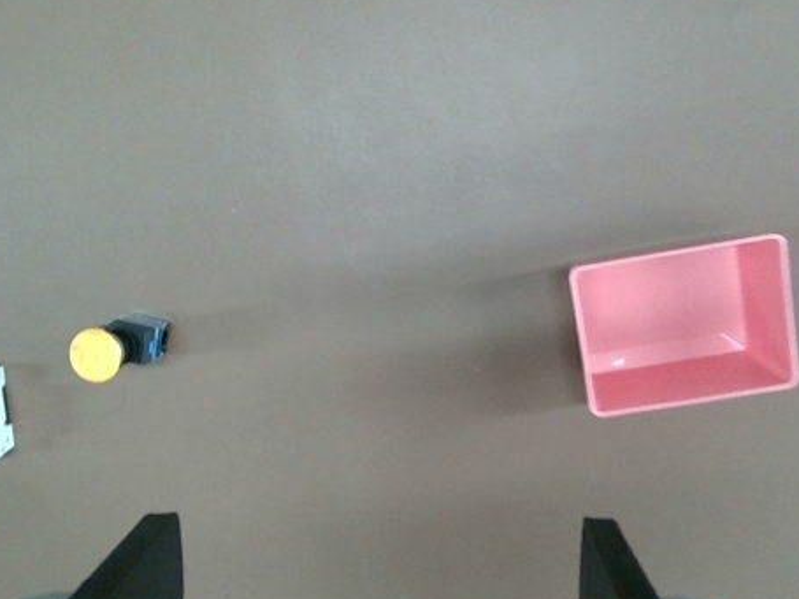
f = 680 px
Not the length, the width: how wide is the yellow cap, in meters?
0.040

Not the length, the width: how wide is the pink bin, in meters?
0.153

How far is the pink bin from where the picture was taken, in meters?
0.534

